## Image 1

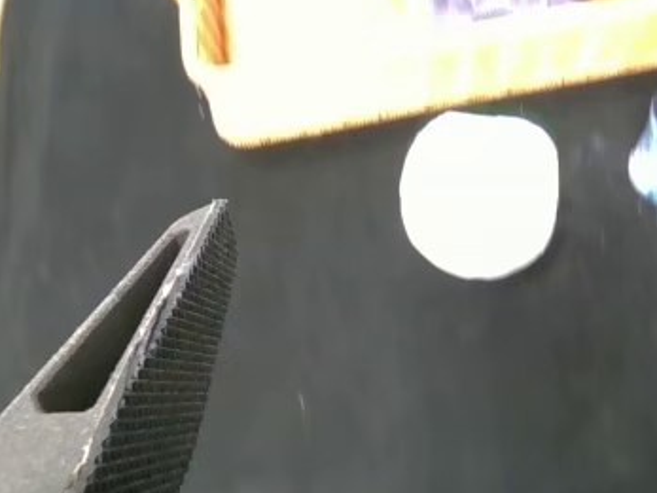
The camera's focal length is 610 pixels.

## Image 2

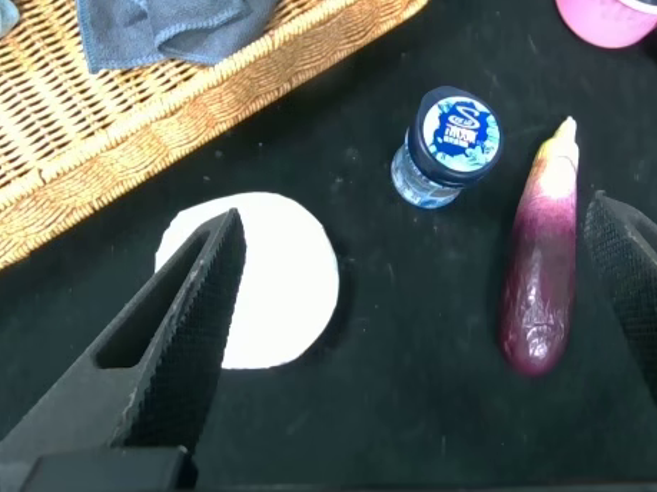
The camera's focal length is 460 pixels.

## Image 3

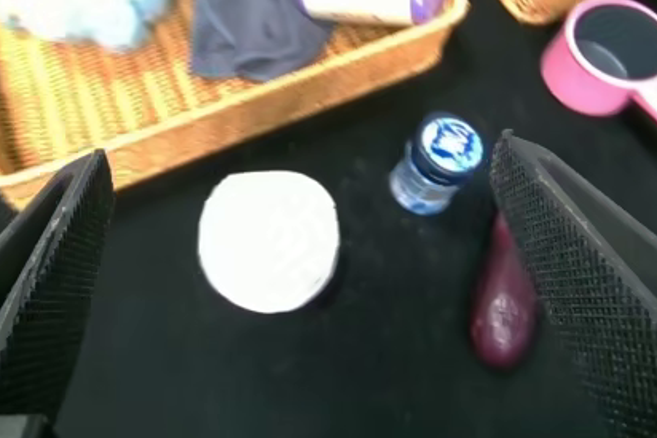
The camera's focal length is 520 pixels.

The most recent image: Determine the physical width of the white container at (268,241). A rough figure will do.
The white container at (268,241) is approximately 0.11 meters in width.
